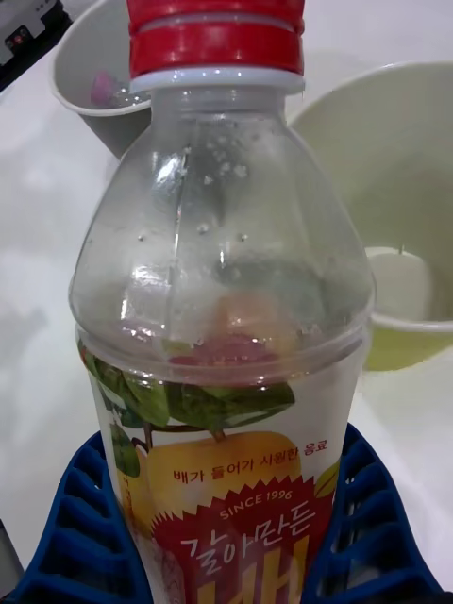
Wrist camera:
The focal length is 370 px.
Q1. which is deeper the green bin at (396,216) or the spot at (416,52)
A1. the spot at (416,52)

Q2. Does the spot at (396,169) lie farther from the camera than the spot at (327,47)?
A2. no

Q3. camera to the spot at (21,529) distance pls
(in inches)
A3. ~16.9 inches

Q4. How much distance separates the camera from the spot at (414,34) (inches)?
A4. ~22.6 inches

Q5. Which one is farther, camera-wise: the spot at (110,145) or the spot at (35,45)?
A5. the spot at (35,45)

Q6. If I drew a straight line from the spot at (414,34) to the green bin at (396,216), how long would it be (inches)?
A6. ~15.1 inches

